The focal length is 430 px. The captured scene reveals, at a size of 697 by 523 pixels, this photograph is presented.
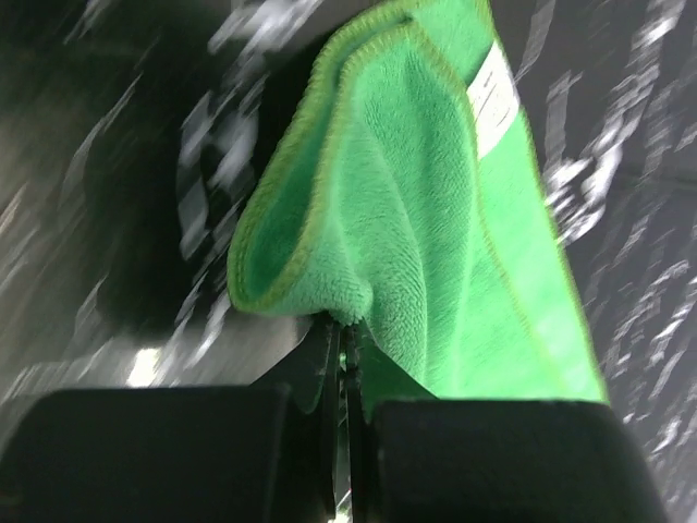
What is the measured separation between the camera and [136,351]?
138 millimetres

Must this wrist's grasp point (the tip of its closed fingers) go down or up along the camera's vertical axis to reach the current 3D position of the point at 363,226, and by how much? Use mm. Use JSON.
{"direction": "up", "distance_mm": 31}

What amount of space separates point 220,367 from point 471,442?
131mm

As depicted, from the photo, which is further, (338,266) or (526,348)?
(526,348)

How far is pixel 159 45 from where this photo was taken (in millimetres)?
113

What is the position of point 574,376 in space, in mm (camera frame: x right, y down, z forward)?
(145, 72, 272)

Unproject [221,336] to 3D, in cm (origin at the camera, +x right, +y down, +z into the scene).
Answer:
(-4.6, 2.5, 15.1)

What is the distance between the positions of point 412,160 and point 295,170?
0.041 metres

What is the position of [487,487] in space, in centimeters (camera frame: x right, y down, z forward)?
(1.2, 1.9, 3.7)

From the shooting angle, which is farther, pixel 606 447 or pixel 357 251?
pixel 357 251

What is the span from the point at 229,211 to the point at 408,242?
5.9 cm

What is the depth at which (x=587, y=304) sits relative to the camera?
0.266m

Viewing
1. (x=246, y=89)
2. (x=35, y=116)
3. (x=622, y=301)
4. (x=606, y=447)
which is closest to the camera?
(x=606, y=447)

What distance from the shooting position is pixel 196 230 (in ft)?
0.441

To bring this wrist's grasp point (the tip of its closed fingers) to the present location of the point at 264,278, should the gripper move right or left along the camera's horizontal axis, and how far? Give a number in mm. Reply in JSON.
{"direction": "left", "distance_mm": 23}

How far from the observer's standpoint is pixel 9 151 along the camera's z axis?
0.347 feet

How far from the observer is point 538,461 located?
31 millimetres

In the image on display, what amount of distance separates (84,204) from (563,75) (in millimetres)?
197

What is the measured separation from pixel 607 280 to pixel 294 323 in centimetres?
21.3

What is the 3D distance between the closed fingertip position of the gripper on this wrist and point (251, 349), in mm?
38

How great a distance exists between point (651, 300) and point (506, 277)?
194 millimetres

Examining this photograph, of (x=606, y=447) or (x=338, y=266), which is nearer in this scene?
(x=606, y=447)

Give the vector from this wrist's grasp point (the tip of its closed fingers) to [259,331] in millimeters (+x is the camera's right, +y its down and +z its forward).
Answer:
(-32, 5, 9)

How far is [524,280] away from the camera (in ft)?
0.657

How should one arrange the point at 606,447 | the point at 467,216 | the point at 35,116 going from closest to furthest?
1. the point at 606,447
2. the point at 35,116
3. the point at 467,216

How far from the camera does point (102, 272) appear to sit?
12.5cm

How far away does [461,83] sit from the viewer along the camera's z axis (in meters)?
0.147
